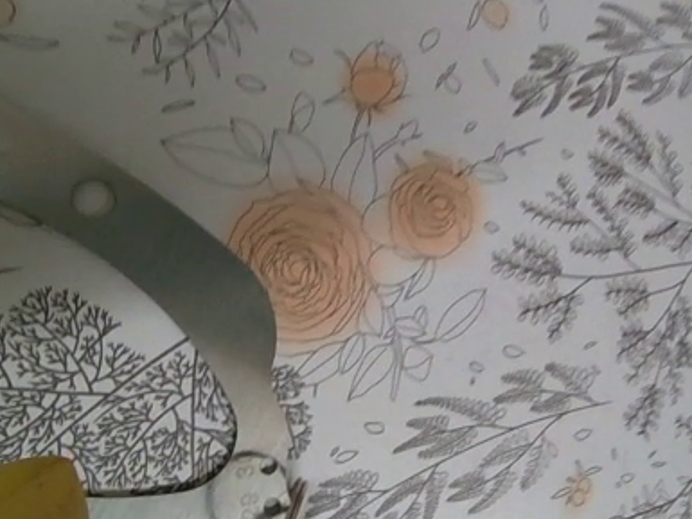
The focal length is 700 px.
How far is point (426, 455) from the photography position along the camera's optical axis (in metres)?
0.19

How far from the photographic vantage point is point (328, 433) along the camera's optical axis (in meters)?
0.18

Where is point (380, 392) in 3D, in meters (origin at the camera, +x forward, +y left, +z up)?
(0.187, -0.009, -0.035)

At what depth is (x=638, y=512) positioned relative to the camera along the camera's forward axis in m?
0.22

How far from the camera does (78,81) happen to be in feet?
0.53

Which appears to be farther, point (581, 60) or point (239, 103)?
point (581, 60)

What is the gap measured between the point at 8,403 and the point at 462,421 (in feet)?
0.37

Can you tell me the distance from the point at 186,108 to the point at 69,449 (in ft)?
0.27

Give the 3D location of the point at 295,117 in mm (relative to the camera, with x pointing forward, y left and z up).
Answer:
(181, 13, 37)

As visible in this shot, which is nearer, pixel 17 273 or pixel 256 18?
pixel 17 273

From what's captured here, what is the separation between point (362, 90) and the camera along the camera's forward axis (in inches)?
7.44

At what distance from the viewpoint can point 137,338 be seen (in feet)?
0.54

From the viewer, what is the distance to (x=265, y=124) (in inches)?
7.03

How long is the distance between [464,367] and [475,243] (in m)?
0.04

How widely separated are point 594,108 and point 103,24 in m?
0.15

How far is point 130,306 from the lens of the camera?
165 mm

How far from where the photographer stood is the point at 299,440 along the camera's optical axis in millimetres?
179

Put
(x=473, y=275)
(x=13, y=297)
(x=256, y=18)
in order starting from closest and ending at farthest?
(x=13, y=297), (x=256, y=18), (x=473, y=275)

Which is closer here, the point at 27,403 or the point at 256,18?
the point at 27,403

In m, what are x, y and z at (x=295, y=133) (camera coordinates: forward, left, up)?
(0.181, 0.013, 0.032)

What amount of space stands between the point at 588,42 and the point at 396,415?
0.13 meters

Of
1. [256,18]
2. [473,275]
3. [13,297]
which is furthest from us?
[473,275]

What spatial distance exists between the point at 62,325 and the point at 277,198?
57 millimetres
